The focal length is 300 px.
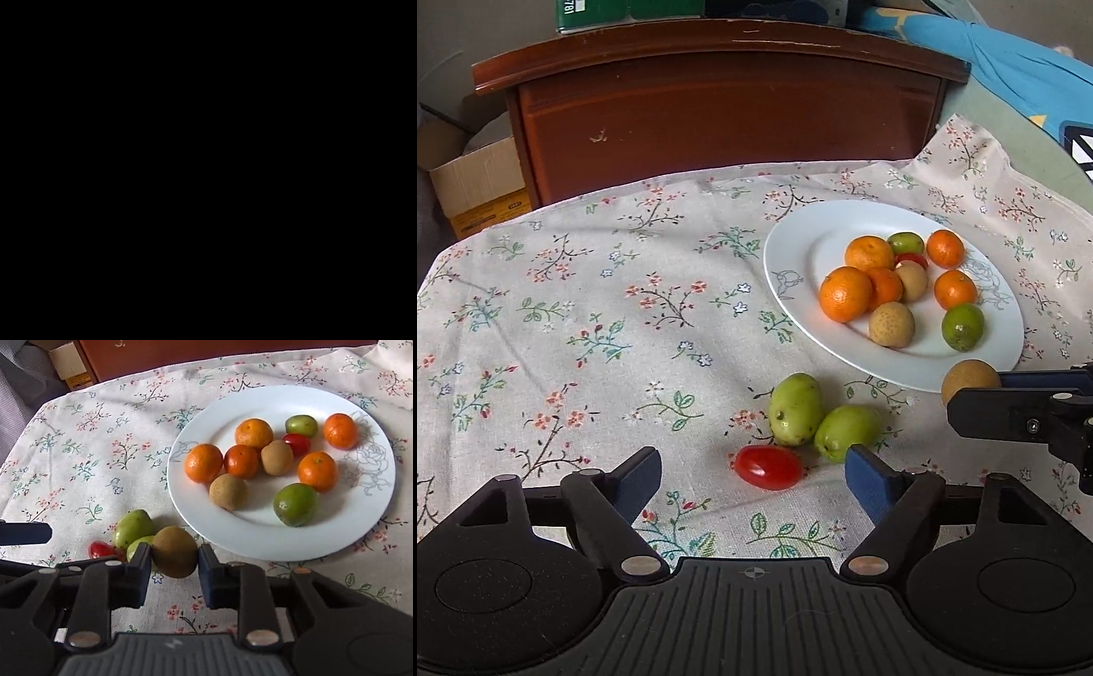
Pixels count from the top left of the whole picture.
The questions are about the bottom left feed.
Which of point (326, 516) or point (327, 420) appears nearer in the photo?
point (326, 516)

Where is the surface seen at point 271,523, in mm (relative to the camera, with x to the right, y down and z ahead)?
(49, 12, 227)

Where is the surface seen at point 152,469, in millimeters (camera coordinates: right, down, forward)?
(-53, -38, 294)

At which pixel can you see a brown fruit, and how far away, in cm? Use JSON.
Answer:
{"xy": [174, 551], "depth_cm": 13.8}

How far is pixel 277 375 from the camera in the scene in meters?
0.34

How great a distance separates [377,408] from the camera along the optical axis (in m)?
0.27

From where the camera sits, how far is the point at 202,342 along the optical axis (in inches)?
13.94

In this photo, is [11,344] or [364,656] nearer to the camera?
[364,656]

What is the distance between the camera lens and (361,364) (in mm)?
312

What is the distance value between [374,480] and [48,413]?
0.45 metres

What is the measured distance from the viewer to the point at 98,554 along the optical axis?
230 mm

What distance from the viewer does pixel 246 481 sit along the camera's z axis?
0.836ft

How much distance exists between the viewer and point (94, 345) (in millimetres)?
358

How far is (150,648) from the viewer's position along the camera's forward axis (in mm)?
56

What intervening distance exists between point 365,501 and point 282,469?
7.4 cm

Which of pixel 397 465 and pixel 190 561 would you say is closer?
pixel 190 561

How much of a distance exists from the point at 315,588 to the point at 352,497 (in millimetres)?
161

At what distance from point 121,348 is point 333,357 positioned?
0.29 metres
